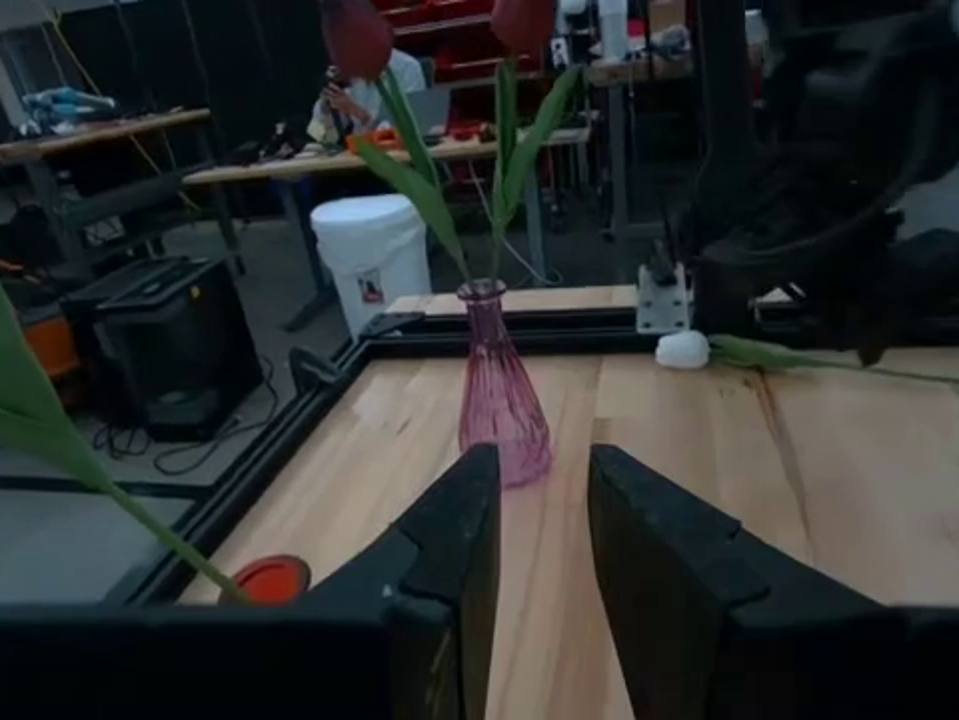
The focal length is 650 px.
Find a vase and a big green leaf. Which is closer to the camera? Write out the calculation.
Vase: at (500, 421), depth ≈ 45.9 cm
Big green leaf: at (390, 169), depth ≈ 35.8 cm
Comparison: 35.8 < 45.9
Closer: big green leaf
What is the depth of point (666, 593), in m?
0.07
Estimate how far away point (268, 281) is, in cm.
377.6
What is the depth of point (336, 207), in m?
2.55
